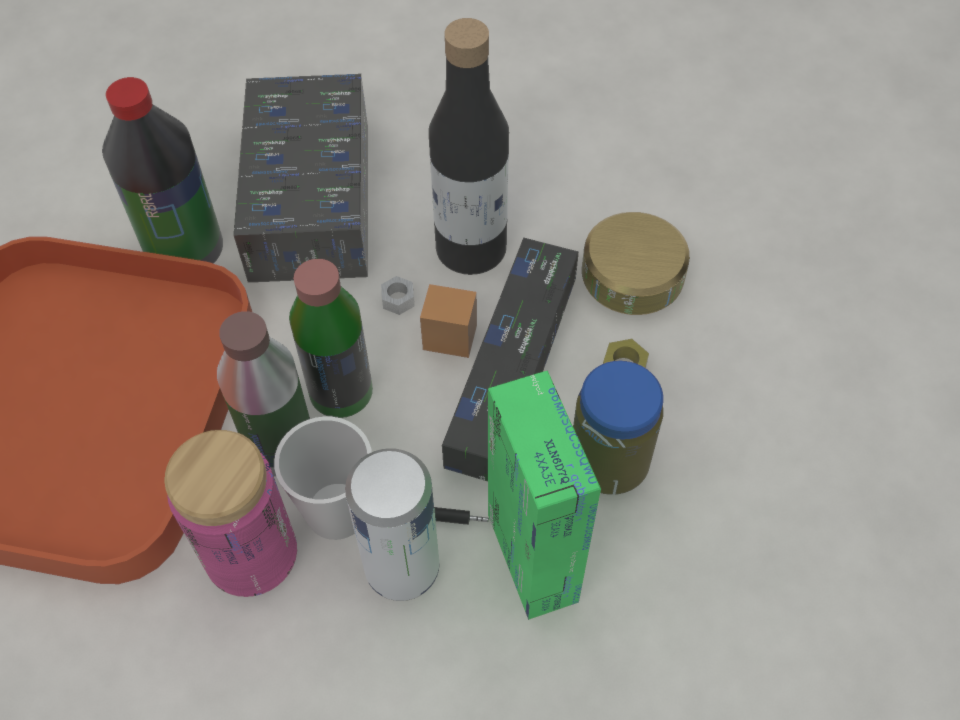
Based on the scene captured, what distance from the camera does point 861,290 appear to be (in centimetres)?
92.3

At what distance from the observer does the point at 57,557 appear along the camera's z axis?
2.516 feet

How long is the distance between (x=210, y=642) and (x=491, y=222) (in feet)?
1.233

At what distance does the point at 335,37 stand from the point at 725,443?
1.804 feet

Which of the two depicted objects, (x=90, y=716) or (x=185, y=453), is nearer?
(x=185, y=453)

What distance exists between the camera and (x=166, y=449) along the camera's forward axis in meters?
0.845

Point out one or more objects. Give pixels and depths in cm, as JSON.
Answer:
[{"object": "box", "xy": [303, 176], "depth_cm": 90.8}]

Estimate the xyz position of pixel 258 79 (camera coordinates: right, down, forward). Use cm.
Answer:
(-19.0, -24.1, 96.7)

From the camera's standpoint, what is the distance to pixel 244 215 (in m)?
0.887

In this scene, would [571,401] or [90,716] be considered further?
[571,401]

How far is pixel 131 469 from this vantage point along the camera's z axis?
836 millimetres

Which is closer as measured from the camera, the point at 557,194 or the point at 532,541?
the point at 532,541

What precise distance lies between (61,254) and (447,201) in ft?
1.075

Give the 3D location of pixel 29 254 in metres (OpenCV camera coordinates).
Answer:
(-0.371, -0.087, 0.926)

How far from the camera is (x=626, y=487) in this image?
813 mm

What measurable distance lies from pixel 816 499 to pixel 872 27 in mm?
518

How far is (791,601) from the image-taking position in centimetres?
78.2

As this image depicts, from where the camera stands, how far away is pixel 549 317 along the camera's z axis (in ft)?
2.834
